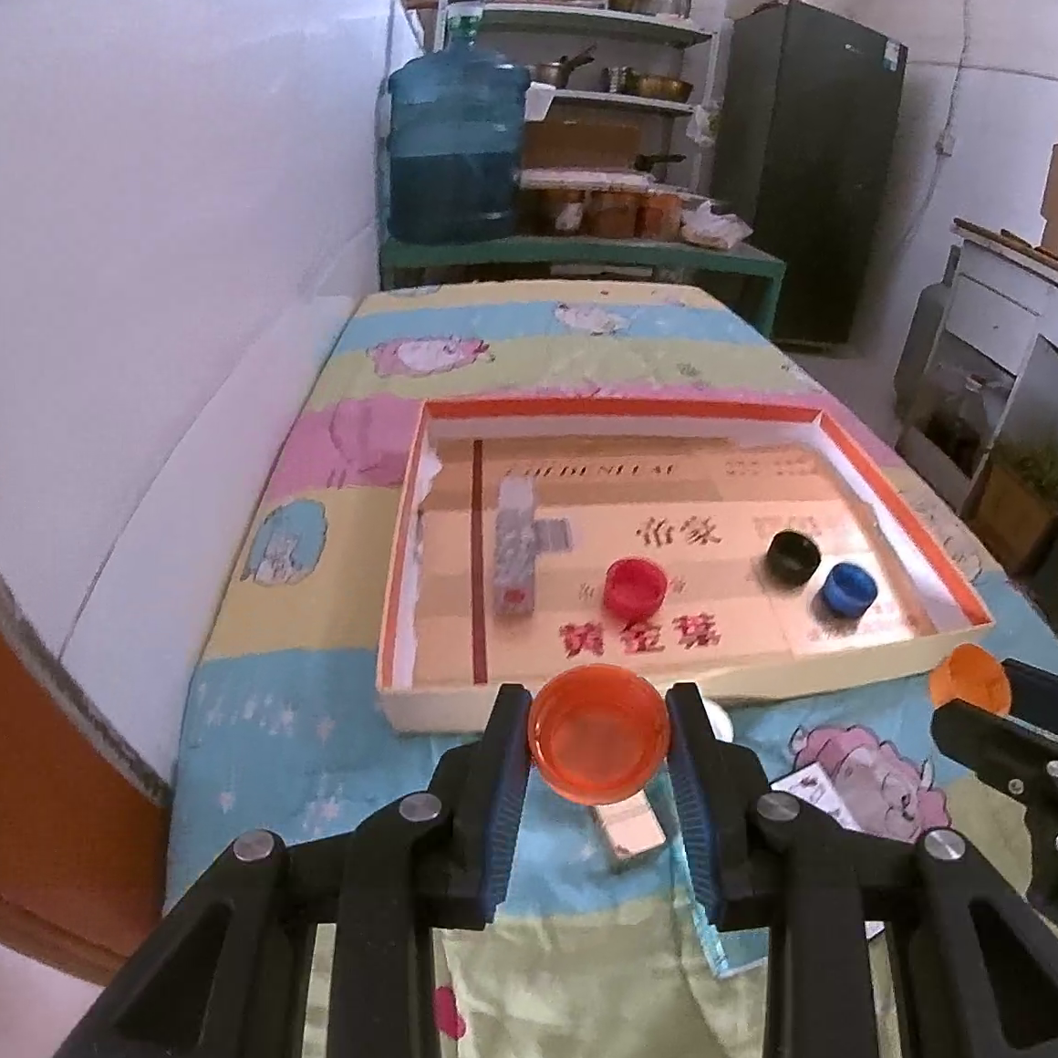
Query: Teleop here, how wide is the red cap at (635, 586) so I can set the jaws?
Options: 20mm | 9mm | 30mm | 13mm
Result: 30mm
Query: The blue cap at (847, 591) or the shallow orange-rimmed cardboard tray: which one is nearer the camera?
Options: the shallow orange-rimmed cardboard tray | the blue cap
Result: the blue cap
